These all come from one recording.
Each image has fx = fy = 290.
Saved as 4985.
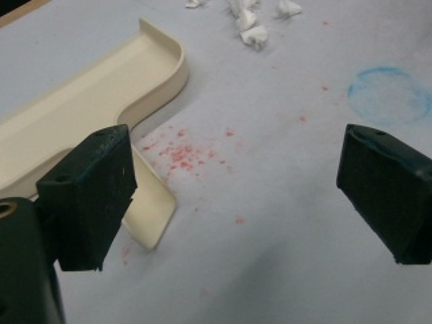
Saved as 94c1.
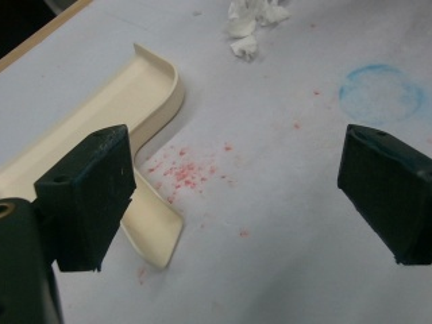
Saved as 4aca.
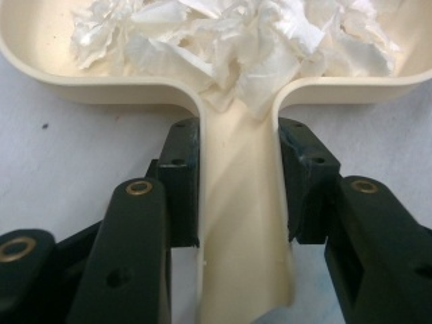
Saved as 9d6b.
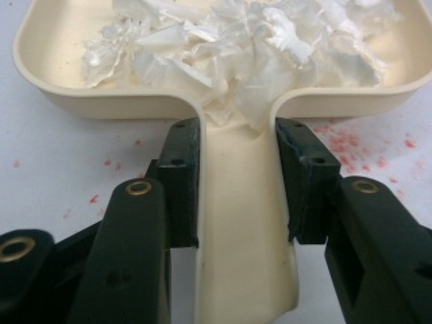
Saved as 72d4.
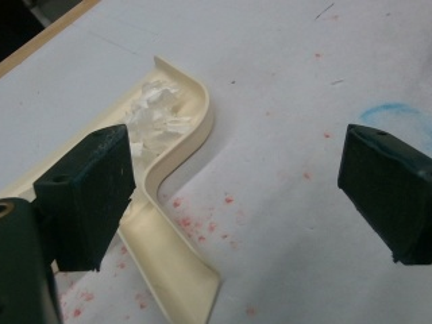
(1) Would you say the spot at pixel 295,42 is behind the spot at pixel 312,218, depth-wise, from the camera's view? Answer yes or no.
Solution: Yes
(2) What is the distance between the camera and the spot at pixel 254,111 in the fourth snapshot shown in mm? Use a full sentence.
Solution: The camera is separated from the spot at pixel 254,111 in the fourth snapshot shown by 101 mm.
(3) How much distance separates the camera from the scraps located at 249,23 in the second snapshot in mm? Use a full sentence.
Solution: The camera is separated from the scraps located at 249,23 in the second snapshot by 258 mm.
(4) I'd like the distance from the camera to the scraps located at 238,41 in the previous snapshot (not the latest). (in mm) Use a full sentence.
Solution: The image puts the scraps located at 238,41 in the previous snapshot (not the latest) at a depth of 108 mm.
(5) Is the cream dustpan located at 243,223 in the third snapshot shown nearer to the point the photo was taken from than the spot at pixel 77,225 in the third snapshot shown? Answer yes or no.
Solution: Yes
